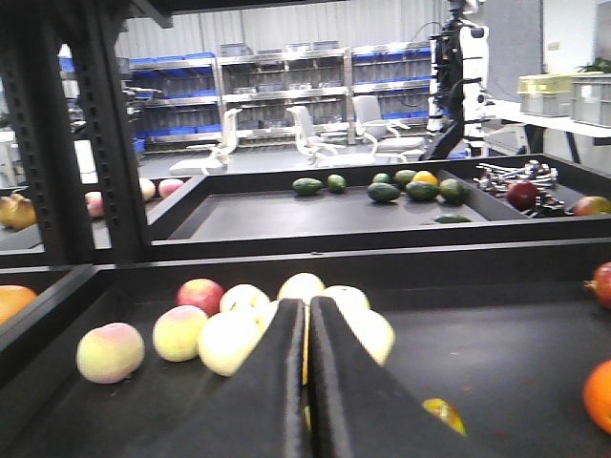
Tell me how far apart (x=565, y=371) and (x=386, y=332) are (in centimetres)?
22.5

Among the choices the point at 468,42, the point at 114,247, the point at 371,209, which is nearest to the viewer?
the point at 114,247

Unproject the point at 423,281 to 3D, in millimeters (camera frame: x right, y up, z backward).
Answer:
(214, -119, -839)

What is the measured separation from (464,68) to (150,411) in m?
2.18

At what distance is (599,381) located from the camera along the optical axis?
48.6 centimetres

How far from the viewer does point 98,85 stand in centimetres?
80.3

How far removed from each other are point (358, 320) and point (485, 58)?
201.1cm

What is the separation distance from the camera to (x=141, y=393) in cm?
61.1

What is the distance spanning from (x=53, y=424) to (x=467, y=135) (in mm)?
2203

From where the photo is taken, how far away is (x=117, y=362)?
0.62m

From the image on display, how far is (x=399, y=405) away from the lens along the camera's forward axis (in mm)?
72

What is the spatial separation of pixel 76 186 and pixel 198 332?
0.44 meters

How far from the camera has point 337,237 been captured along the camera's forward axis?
930 mm

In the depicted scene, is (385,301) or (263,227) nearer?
(385,301)

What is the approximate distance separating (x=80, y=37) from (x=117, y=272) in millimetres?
403

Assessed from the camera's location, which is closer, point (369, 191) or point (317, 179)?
point (369, 191)

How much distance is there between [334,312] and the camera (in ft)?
0.34

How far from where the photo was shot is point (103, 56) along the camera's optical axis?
815 millimetres

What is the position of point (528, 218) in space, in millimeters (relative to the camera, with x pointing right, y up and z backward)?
(482, -10, -1014)

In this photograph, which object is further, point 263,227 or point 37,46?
point 263,227

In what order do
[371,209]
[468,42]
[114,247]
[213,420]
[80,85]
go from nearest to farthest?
1. [213,420]
2. [80,85]
3. [114,247]
4. [371,209]
5. [468,42]

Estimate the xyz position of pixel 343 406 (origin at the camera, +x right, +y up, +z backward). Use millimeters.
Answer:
(6, -29, -71)

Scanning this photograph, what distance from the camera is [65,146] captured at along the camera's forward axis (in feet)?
2.92
